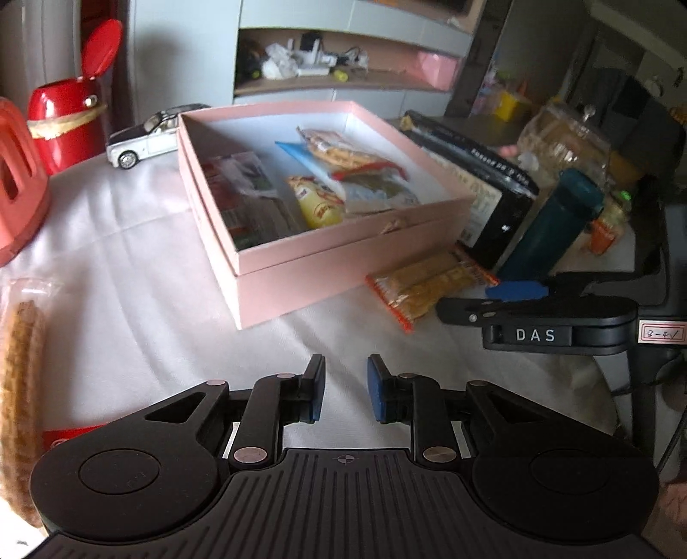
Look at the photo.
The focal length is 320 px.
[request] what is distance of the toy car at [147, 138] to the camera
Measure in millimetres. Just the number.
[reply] 273
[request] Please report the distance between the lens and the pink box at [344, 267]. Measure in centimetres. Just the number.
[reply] 20.7
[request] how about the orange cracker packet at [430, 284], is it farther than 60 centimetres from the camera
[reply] No.
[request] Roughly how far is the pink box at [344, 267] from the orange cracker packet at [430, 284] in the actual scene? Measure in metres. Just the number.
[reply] 0.071
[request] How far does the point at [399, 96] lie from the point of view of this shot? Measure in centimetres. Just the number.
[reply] 180.3
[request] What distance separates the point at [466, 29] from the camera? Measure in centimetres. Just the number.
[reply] 164.9
